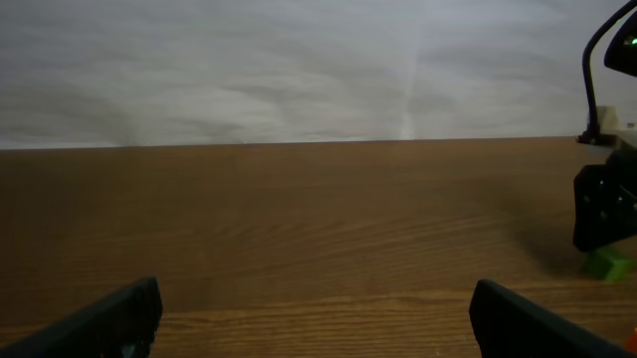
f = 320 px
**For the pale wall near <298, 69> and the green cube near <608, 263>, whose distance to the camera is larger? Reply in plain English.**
Of the pale wall near <298, 69> and the green cube near <608, 263>, the more remote from the camera is the pale wall.

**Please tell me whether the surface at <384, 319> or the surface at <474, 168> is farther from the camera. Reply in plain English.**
Comparing the surface at <474, 168> and the surface at <384, 319>, the more distant object is the surface at <474, 168>.

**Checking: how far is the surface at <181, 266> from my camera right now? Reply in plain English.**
The surface at <181, 266> has a depth from the camera of 35.1 centimeters.

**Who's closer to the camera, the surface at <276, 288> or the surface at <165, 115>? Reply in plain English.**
In the depth comparison of the surface at <276, 288> and the surface at <165, 115>, the closer one is the surface at <276, 288>.

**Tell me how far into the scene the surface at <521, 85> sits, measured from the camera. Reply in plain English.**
The distance from the camera to the surface at <521, 85> is 64.5 centimeters.

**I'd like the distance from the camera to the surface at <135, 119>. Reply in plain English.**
The surface at <135, 119> sits 60.7 centimeters from the camera.

